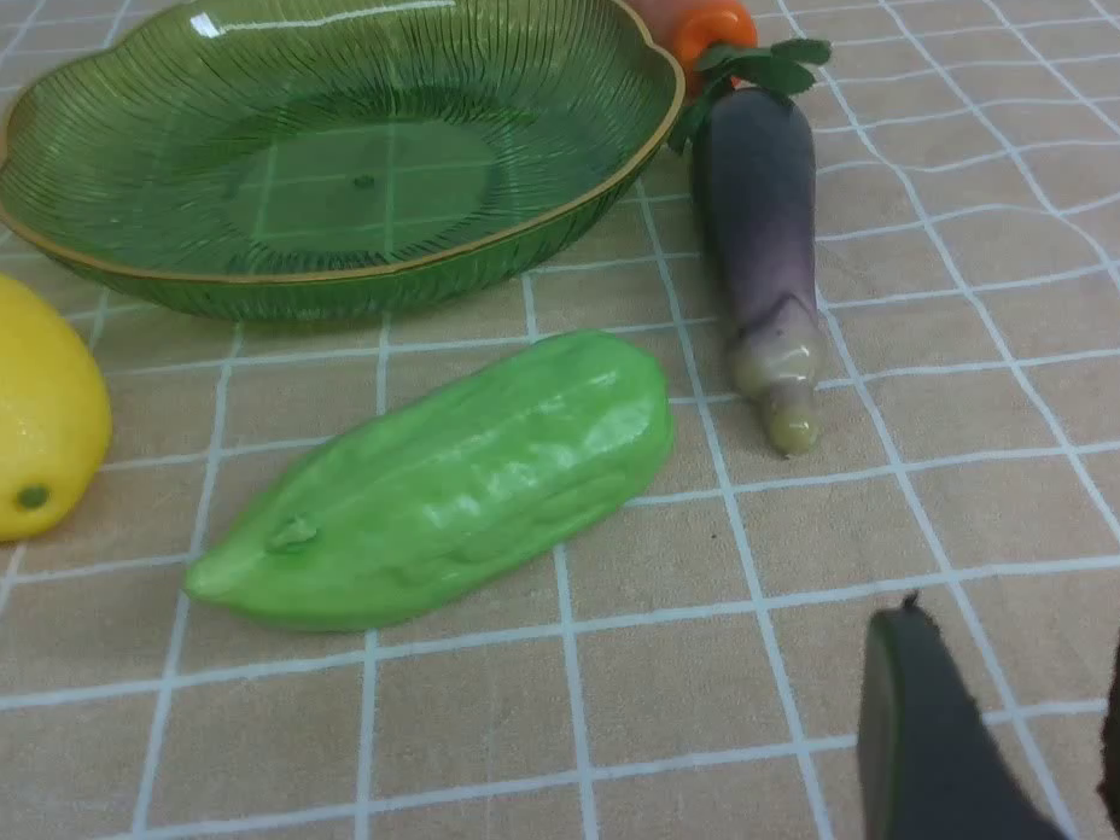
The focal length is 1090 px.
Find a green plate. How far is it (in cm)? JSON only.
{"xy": [338, 144], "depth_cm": 46.5}
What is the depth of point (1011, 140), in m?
0.439
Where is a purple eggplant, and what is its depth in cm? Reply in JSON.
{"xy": [751, 162], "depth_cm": 36.8}
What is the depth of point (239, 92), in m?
0.479
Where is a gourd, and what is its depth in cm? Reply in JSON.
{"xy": [439, 494], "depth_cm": 25.2}
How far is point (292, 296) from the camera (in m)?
0.333
